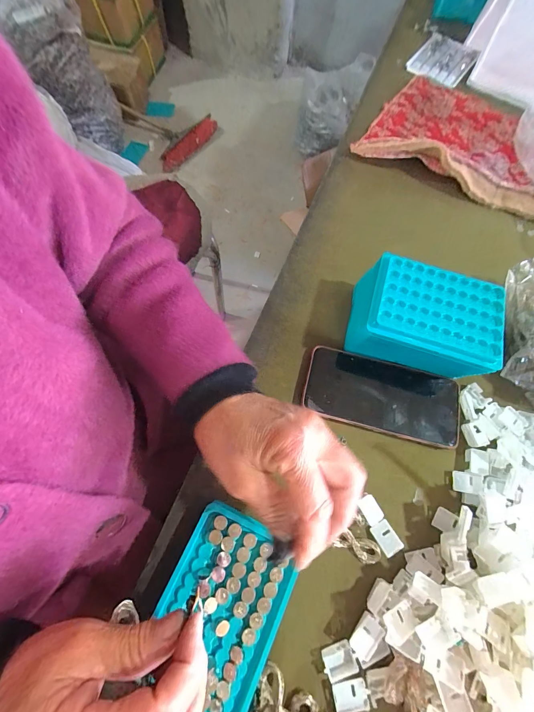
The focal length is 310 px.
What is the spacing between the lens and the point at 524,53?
19.71 inches

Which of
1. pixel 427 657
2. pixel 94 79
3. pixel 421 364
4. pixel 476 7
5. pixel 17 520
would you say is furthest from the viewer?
pixel 94 79

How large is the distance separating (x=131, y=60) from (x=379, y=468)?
196.2 cm

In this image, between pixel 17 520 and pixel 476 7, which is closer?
pixel 17 520

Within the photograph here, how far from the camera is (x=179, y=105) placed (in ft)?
4.94

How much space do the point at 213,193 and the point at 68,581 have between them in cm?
138.3

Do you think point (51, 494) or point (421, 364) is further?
point (421, 364)

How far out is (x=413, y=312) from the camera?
0.30 m

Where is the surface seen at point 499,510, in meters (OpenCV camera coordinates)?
(0.208, 0.138, 0.275)

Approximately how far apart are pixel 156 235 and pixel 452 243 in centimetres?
40.3

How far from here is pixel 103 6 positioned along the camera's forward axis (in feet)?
4.20

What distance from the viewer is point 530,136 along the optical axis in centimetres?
43.9

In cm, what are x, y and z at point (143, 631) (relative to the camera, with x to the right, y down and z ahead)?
(-7.7, 17.1, 19.0)

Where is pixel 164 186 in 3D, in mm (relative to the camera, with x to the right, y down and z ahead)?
(-234, -386, 698)

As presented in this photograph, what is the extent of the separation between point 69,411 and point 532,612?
369 millimetres

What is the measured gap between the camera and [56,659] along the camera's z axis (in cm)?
16.9

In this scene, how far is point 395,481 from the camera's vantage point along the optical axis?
315 mm

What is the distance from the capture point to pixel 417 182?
46.0 centimetres

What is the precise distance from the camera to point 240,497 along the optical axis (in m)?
0.20

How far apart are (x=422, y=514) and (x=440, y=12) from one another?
2.739 ft

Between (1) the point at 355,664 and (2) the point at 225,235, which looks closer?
(1) the point at 355,664

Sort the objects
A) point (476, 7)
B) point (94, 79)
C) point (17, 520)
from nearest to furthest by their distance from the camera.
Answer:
1. point (17, 520)
2. point (476, 7)
3. point (94, 79)

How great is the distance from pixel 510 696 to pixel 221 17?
7.574ft
